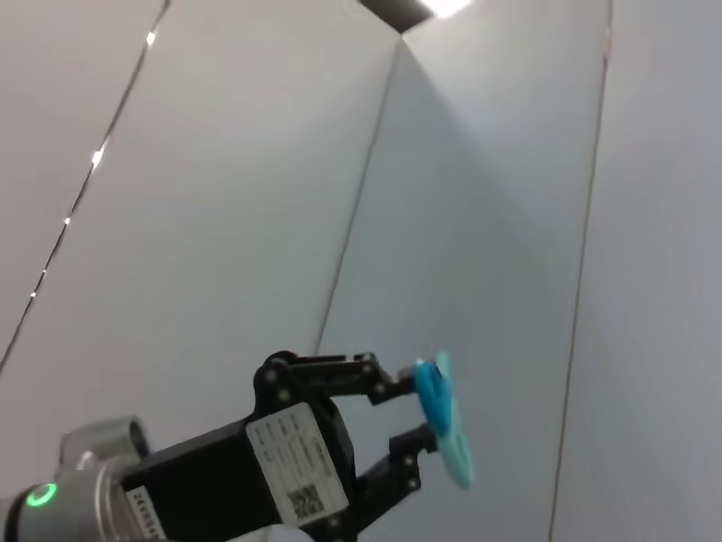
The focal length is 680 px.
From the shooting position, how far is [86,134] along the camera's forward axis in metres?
0.82

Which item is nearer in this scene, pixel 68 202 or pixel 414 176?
pixel 68 202

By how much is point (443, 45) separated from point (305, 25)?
0.22 m

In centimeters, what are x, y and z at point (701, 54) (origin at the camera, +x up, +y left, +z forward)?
(21.3, -32.5, 67.5)

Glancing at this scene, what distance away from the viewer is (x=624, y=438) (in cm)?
55.9

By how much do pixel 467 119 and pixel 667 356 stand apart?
1.584 ft

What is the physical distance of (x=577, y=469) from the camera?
57.7 centimetres

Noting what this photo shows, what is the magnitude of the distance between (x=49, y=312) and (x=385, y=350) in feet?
1.27

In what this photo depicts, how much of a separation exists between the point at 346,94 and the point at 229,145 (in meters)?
0.24

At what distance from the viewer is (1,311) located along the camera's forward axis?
2.395 feet

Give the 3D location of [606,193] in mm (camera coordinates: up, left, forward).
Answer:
(80, -241, 697)

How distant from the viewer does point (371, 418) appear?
802 millimetres

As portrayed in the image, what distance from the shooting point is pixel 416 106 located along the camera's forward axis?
3.483 ft

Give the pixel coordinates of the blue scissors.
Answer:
[442, 419]

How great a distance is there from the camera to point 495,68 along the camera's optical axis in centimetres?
94.3

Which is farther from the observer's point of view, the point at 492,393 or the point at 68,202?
the point at 68,202

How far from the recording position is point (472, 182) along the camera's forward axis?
877 mm

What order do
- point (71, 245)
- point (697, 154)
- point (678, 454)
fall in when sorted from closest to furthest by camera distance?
point (678, 454)
point (697, 154)
point (71, 245)
